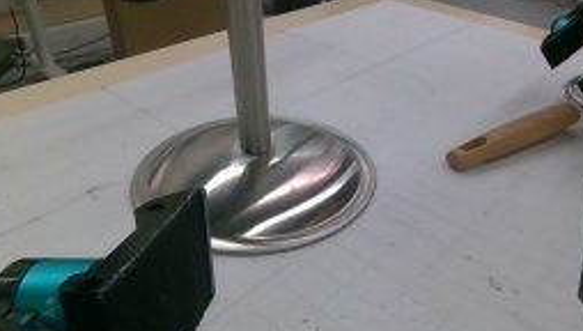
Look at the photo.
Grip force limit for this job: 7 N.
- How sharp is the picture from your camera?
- Slightly soft and grainy.
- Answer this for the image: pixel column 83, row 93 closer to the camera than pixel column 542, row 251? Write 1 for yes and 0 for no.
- 0
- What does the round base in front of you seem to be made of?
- It seems to be made of shiny metal.
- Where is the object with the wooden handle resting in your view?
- It is resting on the white tabletop, to the right of the round base.
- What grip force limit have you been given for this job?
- 7 N
